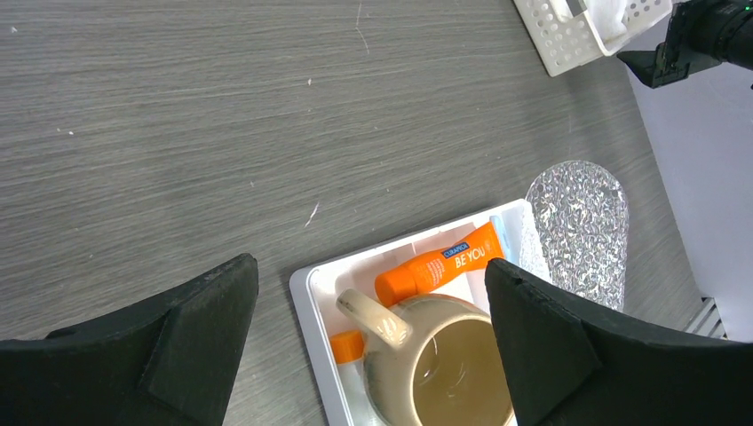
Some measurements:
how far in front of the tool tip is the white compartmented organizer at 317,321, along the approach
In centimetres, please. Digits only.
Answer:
3.8
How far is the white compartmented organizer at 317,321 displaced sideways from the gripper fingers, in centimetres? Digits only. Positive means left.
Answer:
4.1
